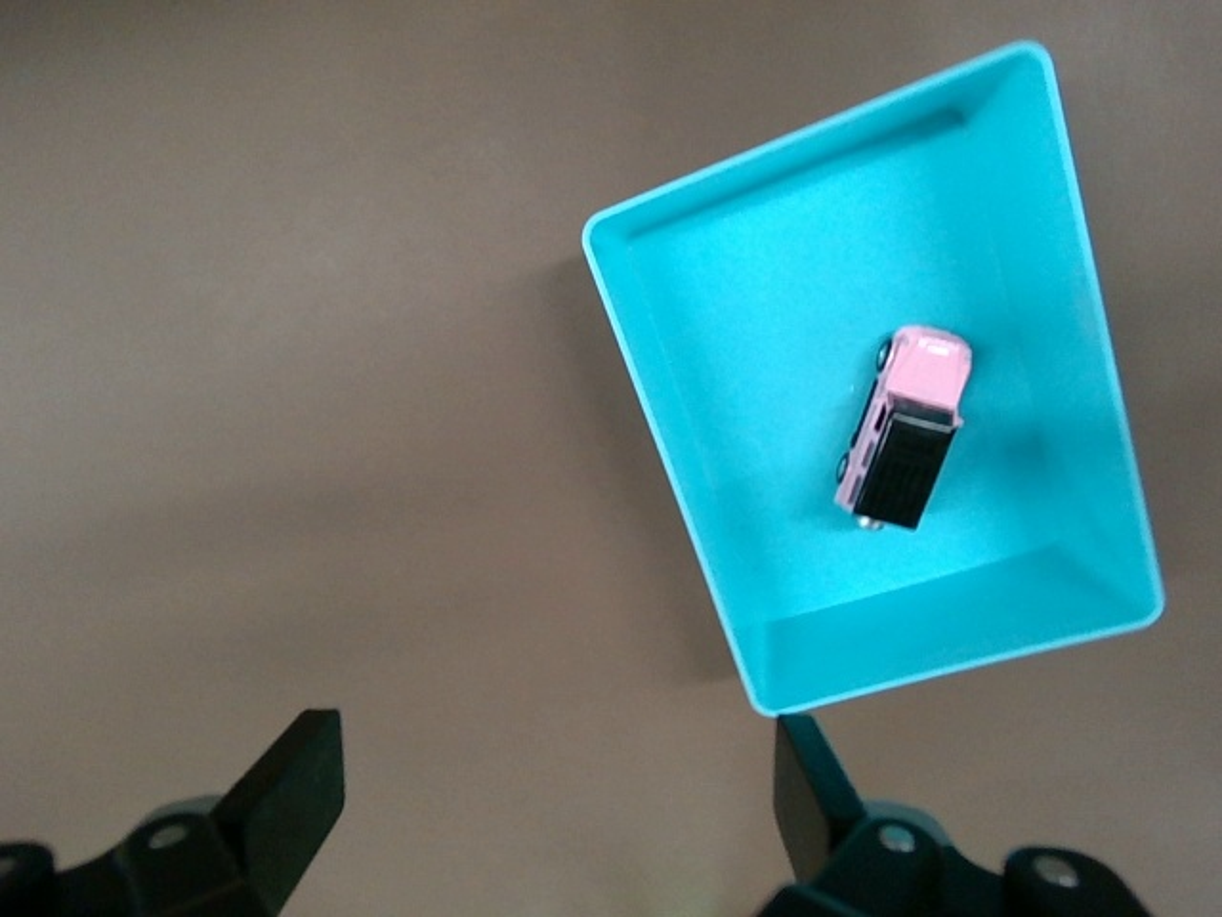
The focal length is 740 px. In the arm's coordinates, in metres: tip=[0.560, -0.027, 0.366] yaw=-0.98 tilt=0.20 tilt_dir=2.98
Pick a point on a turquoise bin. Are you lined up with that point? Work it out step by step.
Turquoise bin: at (659, 394)
Going straight down, the gripper lands at: (657, 442)
Error right in the image: about -0.002 m
Error up in the image: about 0.020 m
Image right, in the arm's axes = (cos(yaw), sin(yaw)) = (cos(-0.98), sin(-0.98)) = (0.557, -0.830)
Image up, in the arm's axes = (-sin(yaw), cos(yaw)) = (0.830, 0.557)
Move = error right * image right + error up * image up = -0.002 * (0.557, -0.830) + 0.020 * (0.830, 0.557) = (0.015, 0.013) m
Goal = tip + move = (0.560, -0.027) + (0.015, 0.013) = (0.575, -0.014) m
Distance to move = sqrt(0.015^2 + 0.013^2) = 0.01985 m
Lined up (within 0.02 m)? 0.01985 < 0.02, so yes
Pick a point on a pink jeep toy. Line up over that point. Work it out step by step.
Pink jeep toy: at (902, 425)
Going straight down, the gripper lands at: (657, 442)
Error right in the image: about 0.145 m
Error up in the image: about 0.004 m
Image right, in the arm's axes = (cos(yaw), sin(yaw)) = (cos(-0.98), sin(-0.98)) = (0.557, -0.830)
Image up, in the arm's axes = (-sin(yaw), cos(yaw)) = (0.830, 0.557)
Move = error right * image right + error up * image up = 0.145 * (0.557, -0.830) + 0.004 * (0.830, 0.557) = (0.084, -0.118) m
Goal = tip + move = (0.560, -0.027) + (0.084, -0.118) = (0.644, -0.145) m
Distance to move = sqrt(0.084^2 + (-0.118)^2) = 0.145 m
Already lined up (within 0.02 m)? 0.145 >= 0.02, so no
